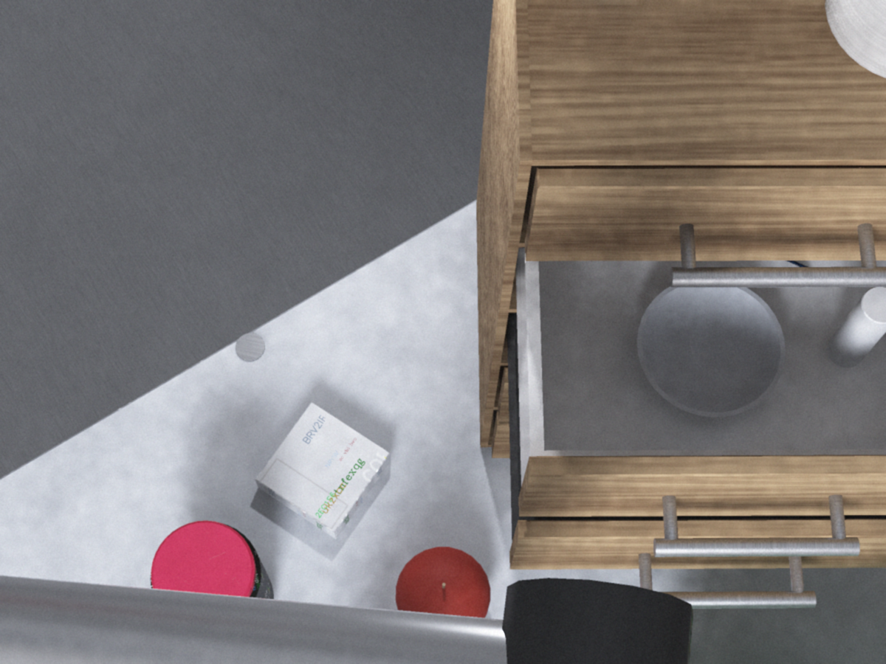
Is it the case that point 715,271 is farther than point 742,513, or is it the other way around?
point 742,513

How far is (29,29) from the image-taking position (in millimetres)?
2239

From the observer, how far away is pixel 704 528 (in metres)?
0.974

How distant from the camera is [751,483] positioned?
889 mm

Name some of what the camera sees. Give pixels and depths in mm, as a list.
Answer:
- coin (250,347): 1354 mm

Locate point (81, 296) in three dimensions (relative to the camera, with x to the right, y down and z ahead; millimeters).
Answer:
(-486, -47, 2104)

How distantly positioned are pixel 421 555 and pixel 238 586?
16.2 centimetres

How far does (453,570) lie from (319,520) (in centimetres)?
12.6

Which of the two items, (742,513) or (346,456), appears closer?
(742,513)

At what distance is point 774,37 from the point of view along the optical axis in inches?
32.69

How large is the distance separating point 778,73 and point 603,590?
35.5 cm

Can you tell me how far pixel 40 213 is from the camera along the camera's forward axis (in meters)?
2.144

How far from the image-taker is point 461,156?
2.182m

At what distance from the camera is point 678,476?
2.861 feet

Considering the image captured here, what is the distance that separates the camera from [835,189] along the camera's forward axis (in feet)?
2.667

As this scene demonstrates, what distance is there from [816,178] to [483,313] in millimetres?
479

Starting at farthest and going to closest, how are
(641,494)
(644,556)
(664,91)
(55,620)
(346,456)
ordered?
(346,456)
(644,556)
(641,494)
(664,91)
(55,620)

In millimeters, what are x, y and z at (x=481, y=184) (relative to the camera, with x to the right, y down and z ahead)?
(32, -121, 1281)
